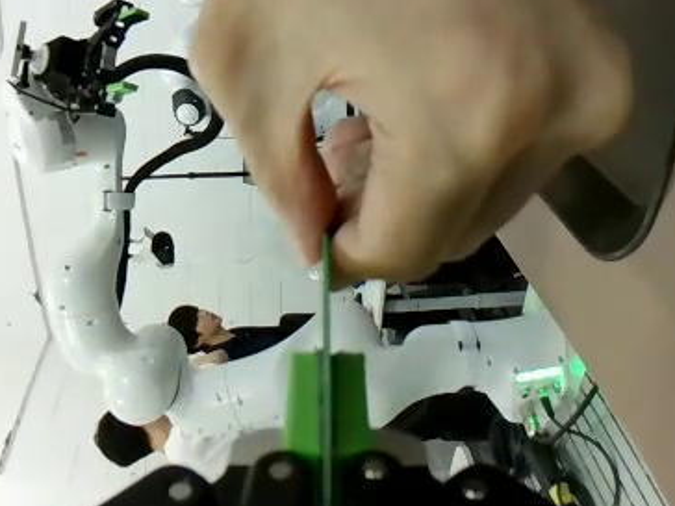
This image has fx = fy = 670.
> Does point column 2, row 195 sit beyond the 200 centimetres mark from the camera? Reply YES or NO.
YES
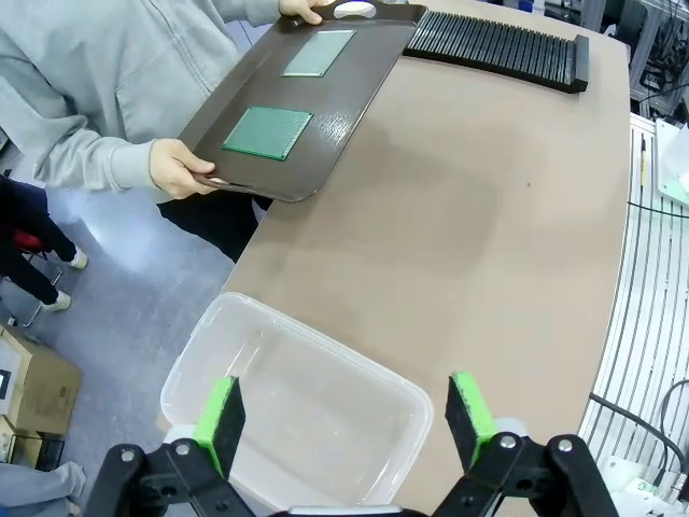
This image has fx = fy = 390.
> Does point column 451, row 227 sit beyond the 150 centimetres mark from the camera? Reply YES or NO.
NO
